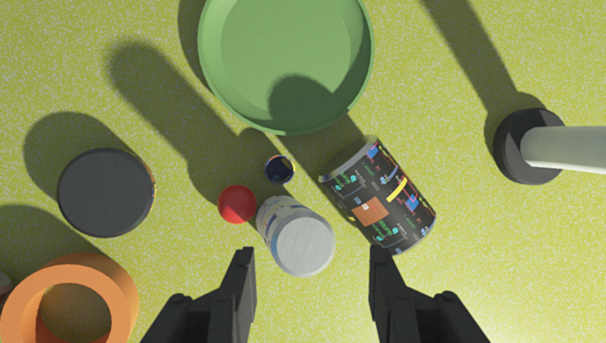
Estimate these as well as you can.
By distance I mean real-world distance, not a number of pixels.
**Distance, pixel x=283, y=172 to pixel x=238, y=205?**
About 2.6 inches

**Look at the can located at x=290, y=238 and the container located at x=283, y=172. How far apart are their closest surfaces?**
About 0.5 inches

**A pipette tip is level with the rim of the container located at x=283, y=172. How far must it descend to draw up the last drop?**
About 0.8 inches

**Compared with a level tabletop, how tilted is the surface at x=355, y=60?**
About 24 degrees

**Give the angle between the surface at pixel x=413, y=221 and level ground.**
About 7 degrees

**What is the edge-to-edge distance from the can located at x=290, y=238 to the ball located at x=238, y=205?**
About 0.2 inches

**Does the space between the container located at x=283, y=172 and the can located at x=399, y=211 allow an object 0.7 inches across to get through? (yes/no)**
Yes

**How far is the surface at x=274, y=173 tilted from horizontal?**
About 0 degrees

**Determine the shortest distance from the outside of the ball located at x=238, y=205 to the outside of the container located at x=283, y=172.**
About 0.8 inches

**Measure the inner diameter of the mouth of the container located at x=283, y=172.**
About 1.1 inches

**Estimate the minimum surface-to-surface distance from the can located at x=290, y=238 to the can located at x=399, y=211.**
About 1.1 inches

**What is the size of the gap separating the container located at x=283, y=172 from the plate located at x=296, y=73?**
About 0.8 inches

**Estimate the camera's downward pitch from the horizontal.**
About 78 degrees

